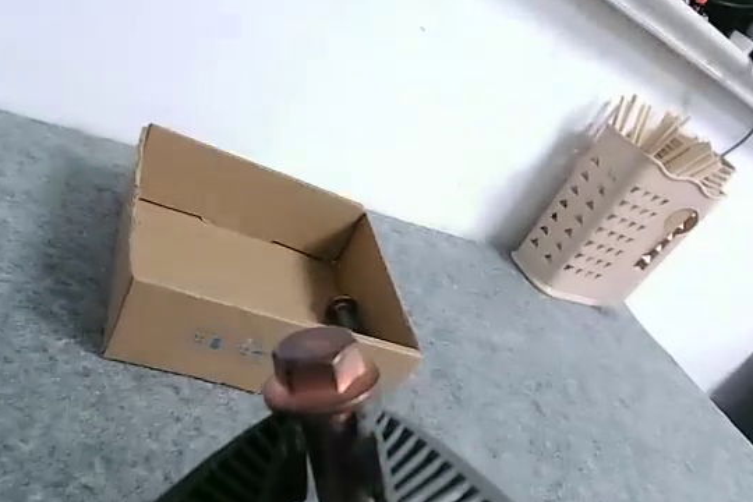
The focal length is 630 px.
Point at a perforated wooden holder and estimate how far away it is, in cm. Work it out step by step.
Location: (617, 218)
Opposite edges: (565, 298), (660, 164)
Apparent size = sqrt((660 - 565)**2 + (298 - 164)**2) = 164 px
Real size ~ 15.6 cm
Distance from the camera = focal length * real size / apparent size = 630 * 15.6 / 164 = 59.9 cm
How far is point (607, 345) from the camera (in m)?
0.62
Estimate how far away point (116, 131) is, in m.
0.44
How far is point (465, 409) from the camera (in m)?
0.41
